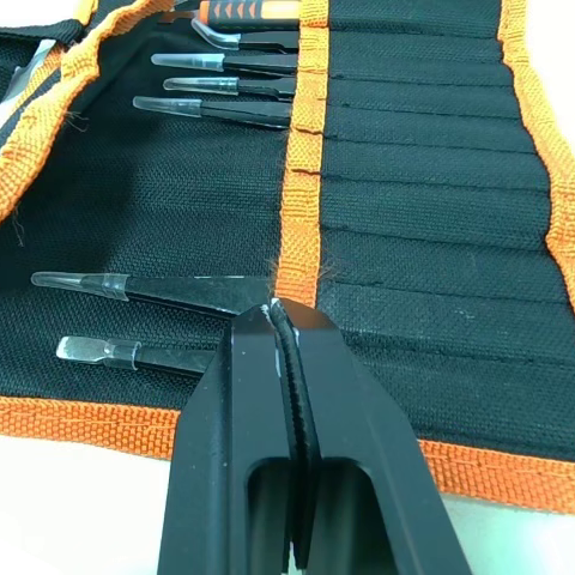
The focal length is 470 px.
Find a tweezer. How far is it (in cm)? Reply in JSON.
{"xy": [272, 114], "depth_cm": 14.1}
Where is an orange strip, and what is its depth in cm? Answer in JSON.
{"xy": [300, 244], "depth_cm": 11.4}
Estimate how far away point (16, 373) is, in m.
0.100
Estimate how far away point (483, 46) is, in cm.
15.6
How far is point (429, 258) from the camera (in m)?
0.112
